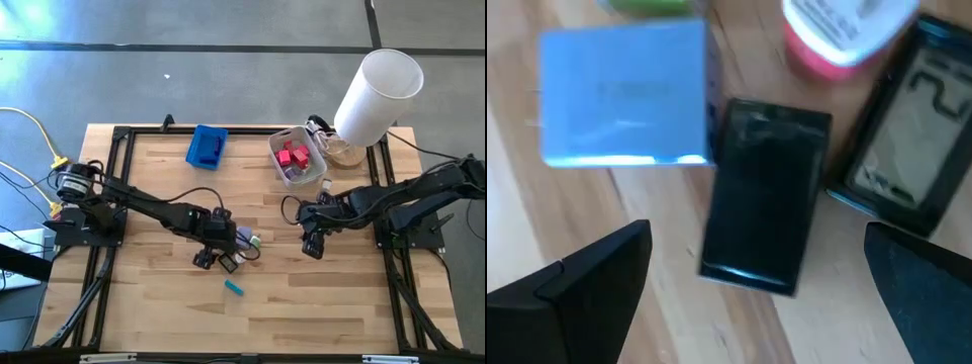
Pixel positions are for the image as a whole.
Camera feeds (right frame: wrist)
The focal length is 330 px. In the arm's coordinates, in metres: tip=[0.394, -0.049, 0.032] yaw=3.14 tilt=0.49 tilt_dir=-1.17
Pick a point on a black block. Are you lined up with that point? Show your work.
Black block: at (765, 194)
Going straight down, the gripper lands at: (758, 241)
Offset right in the image ≈ 0.003 m
Offset up in the image ≈ 0.016 m
Image right, in the arm's axes = (cos(yaw), sin(yaw)) = (cos(3.14), sin(3.14)) = (-1.000, 0.002)
Image up, in the arm's axes = (-sin(yaw), cos(yaw)) = (-0.002, -1.000)
Move = offset right × image right + offset up × image up = 0.003 × (-1.000, 0.002) + 0.016 × (-0.002, -1.000) = (-0.003, -0.016) m
Target = tip + move = (0.394, -0.049) + (-0.003, -0.016) = (0.391, -0.065) m
Length of the move = √((-0.003)² + (-0.016)²) = 0.016 m
Lined up (within 0.02 m)? 0.016 < 0.02, so yes
